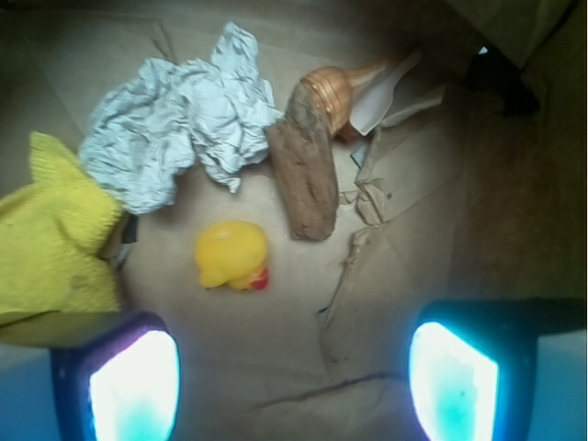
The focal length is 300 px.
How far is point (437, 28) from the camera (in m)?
0.133
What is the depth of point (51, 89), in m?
0.130
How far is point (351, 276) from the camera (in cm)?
14.5
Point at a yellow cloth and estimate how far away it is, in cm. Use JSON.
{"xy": [50, 231], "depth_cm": 10.0}
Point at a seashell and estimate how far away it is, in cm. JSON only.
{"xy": [333, 89], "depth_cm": 11.4}
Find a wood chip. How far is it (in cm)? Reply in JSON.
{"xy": [303, 175], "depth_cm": 11.2}
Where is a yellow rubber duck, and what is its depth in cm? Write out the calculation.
Position in the image: (234, 254)
Edge pixels: (195, 260), (267, 241)
Size in the image = √((267 - 195)² + (260 - 241)²) = 74 px
Actual size ≈ 3.1 cm
Distance = focal length × actual size / size in the image = 300 × 3.1 / 74 = 12.6 cm
